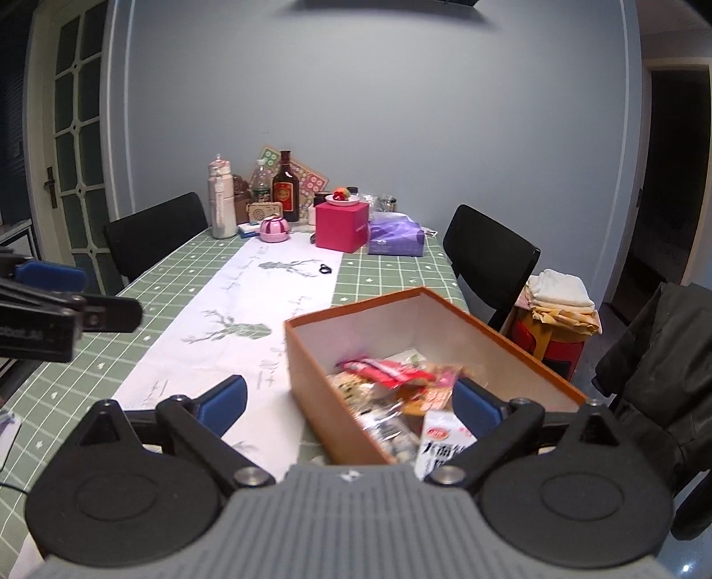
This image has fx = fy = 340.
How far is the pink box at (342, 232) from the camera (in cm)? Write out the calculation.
True size ~ 12.0 cm
Endpoints: (342, 205), (342, 251)
Size in pixels = 251 - 205 = 46 px
Distance = focal length * true size / size in pixels = 340 * 12.0 / 46 = 88.7 cm
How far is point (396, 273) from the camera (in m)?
0.77
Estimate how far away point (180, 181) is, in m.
1.11
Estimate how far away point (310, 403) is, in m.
0.35
